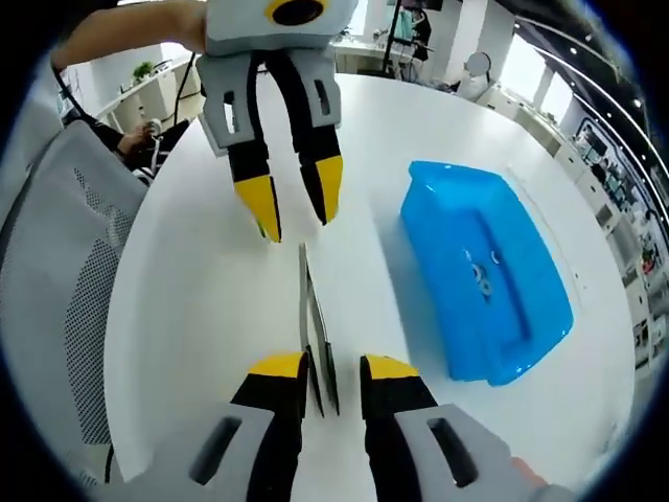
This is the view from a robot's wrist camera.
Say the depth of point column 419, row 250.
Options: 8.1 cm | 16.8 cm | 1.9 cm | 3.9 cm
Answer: 16.8 cm
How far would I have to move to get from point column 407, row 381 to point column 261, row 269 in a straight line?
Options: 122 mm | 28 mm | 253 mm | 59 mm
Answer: 122 mm
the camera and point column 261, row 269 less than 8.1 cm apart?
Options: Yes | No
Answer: No
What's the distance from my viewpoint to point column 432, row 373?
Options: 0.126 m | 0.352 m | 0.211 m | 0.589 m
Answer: 0.126 m
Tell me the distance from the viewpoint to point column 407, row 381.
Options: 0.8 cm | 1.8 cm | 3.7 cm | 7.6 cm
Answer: 7.6 cm
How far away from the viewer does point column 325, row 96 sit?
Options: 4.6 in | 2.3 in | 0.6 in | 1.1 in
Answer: 4.6 in
